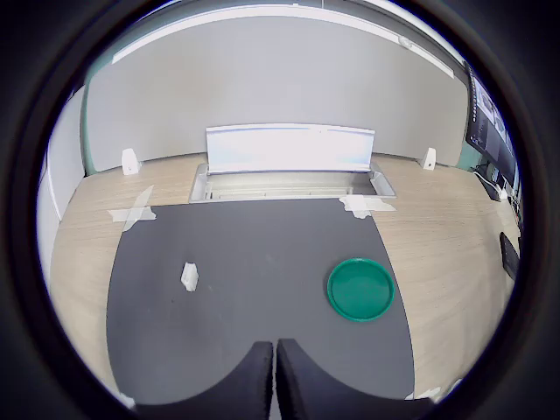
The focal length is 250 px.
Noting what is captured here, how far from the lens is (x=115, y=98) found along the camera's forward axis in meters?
0.287

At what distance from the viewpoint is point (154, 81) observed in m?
0.299

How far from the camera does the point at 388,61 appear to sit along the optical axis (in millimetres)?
304

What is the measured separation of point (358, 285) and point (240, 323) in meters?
0.141

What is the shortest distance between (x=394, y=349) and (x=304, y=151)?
0.360 metres

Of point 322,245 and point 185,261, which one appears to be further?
point 322,245

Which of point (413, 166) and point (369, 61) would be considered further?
point (413, 166)

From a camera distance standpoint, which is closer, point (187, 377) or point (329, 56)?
point (187, 377)

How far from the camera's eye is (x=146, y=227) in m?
0.319

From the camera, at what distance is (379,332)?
0.226m

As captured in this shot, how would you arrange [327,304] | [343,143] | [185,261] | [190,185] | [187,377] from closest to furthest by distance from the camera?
[187,377] < [327,304] < [185,261] < [190,185] < [343,143]

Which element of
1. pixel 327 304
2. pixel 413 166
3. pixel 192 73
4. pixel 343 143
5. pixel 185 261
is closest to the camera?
pixel 327 304

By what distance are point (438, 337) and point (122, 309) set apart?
0.421 meters

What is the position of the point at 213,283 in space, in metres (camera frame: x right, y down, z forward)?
(-0.079, 0.077, 0.267)

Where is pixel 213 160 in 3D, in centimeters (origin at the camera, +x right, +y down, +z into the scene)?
(-12.4, -10.2, 42.8)

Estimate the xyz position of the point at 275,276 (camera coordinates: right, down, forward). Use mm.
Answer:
(-8, 69, 280)

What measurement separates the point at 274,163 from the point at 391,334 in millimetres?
349

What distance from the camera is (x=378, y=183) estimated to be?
428 mm

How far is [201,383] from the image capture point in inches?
6.86

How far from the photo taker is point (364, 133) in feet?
1.361

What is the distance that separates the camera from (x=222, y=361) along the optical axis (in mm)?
200

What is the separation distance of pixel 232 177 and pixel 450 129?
1.720 feet

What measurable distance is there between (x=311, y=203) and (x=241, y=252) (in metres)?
0.131
